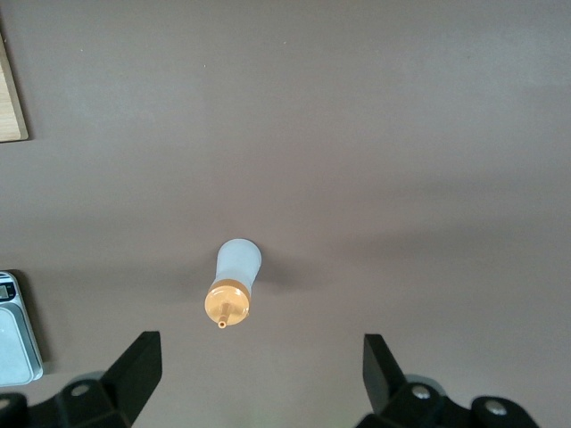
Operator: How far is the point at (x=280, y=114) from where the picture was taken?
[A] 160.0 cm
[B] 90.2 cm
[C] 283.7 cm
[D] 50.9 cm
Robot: [D] 50.9 cm
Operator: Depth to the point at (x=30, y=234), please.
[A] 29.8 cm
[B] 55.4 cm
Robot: [B] 55.4 cm
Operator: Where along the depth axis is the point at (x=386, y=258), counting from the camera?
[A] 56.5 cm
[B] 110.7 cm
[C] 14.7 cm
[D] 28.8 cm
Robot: [A] 56.5 cm
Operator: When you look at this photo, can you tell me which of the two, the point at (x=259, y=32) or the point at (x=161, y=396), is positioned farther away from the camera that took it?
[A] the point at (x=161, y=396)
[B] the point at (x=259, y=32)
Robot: [A] the point at (x=161, y=396)
